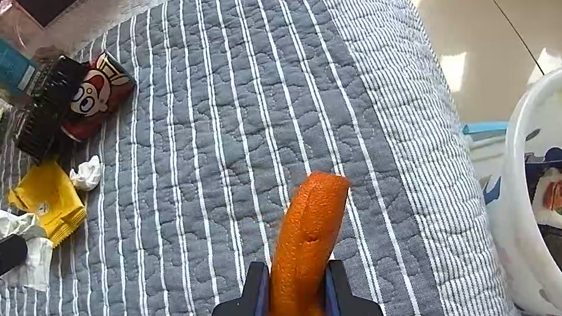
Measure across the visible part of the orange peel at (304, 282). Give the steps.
Actual size ≈ 1.6 cm
Opposite edges: (270, 278), (323, 285)
Apparent size = √((323 − 270)² + (285 − 278)²) = 53 px
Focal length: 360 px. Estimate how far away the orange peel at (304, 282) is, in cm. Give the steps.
Depth = focal length × actual size ÷ apparent size = 360 × 1.6 ÷ 53 = 10.9 cm
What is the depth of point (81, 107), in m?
0.297
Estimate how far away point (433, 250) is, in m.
0.213
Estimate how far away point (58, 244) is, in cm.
27.1
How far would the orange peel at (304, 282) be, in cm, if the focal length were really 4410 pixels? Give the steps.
Depth = focal length × actual size ÷ apparent size = 4410 × 1.6 ÷ 53 = 133.1 cm
